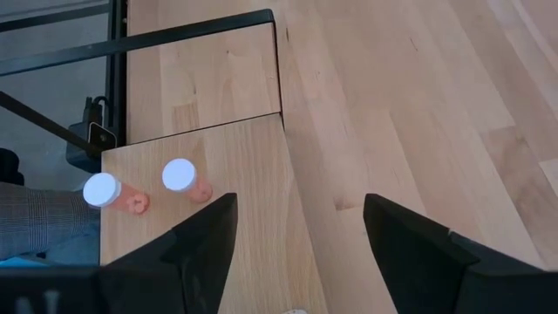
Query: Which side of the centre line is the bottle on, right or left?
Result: left
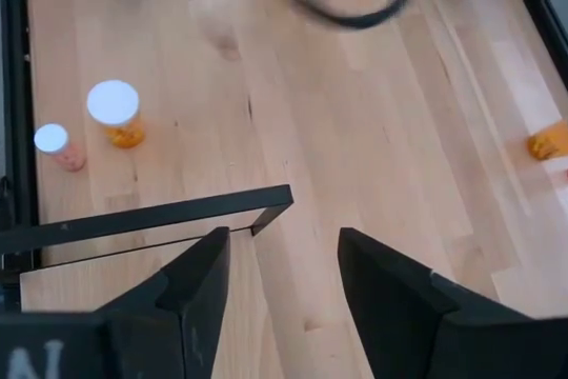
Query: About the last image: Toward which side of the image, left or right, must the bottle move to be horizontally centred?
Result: right
